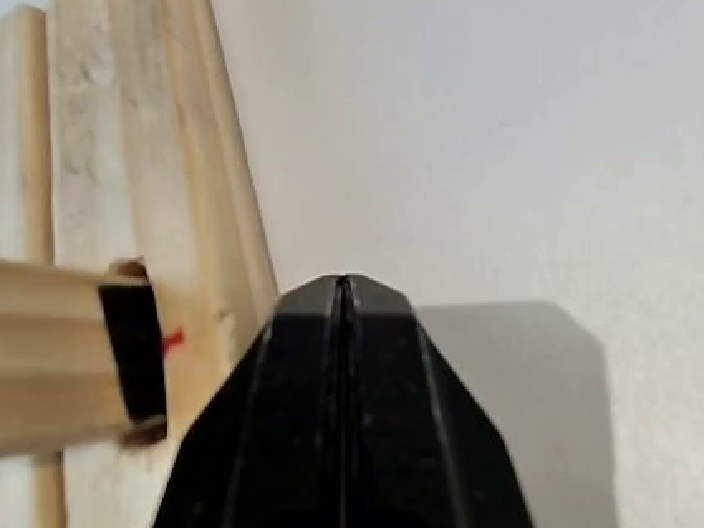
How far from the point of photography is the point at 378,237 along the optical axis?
0.101m

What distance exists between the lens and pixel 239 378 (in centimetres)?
7.1

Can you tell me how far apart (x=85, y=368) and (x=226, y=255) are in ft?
0.106

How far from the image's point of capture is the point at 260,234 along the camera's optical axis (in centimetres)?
11.1

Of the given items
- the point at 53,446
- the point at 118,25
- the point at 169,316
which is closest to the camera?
the point at 53,446

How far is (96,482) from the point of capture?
97 millimetres

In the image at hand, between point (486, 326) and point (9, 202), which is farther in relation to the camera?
point (9, 202)

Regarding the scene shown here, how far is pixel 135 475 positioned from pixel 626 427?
0.087m

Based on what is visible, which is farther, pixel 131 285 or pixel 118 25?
pixel 118 25

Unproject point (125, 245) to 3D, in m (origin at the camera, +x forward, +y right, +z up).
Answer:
(0.109, -0.050, 0.004)

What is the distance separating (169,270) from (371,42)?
0.067m

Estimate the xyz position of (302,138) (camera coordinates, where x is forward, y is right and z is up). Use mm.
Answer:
(113, -11, 29)

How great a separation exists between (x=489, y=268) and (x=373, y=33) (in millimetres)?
61

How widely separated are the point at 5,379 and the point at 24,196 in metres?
0.075

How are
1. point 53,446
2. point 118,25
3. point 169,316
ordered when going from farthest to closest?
point 118,25
point 169,316
point 53,446

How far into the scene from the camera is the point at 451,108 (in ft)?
0.335

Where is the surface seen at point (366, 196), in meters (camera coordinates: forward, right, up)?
(0.105, 0.003, 0.014)

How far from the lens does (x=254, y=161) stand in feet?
0.381

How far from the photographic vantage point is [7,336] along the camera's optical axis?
2.94 inches

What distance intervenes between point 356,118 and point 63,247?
7.6 cm

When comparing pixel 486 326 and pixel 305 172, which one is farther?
pixel 305 172

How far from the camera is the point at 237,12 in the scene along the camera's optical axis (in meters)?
0.130

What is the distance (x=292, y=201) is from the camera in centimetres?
11.0
